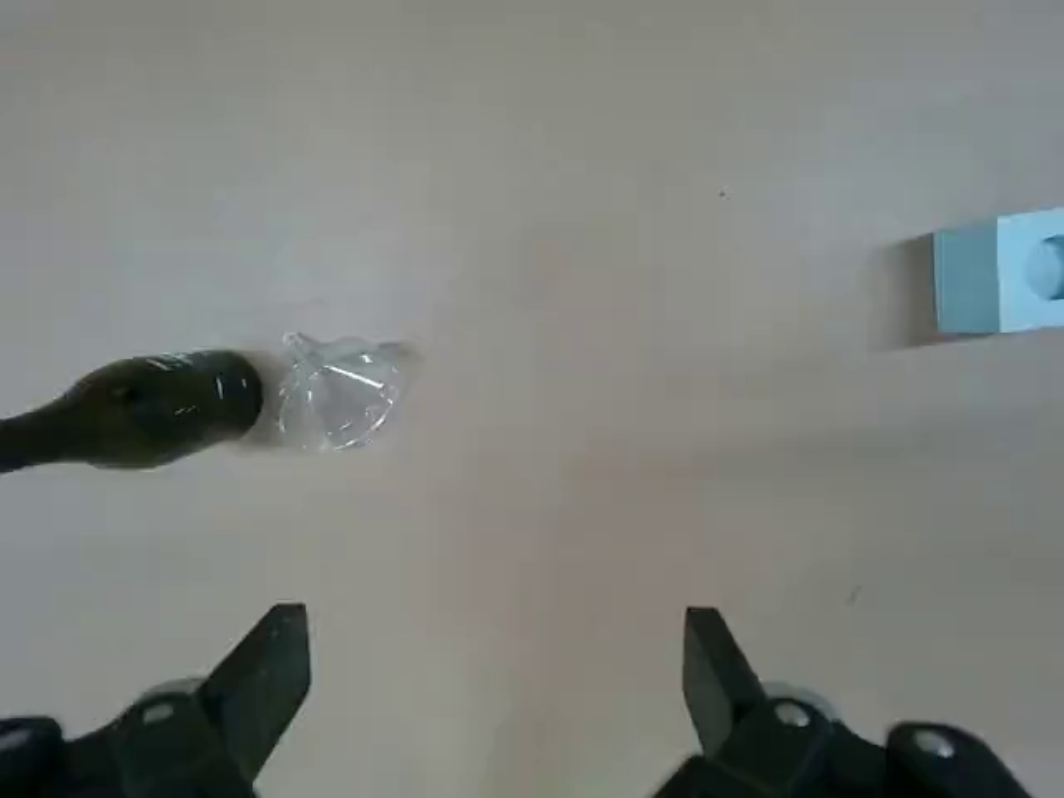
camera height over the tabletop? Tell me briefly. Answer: It's 597 mm up.
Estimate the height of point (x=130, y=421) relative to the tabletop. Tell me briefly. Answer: Its height is 162 mm.
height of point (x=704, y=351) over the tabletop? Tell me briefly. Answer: It's 0 mm up.
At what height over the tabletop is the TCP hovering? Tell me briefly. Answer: I'd estimate 449 mm.
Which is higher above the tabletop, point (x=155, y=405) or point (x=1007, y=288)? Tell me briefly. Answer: Point (x=155, y=405) is higher.
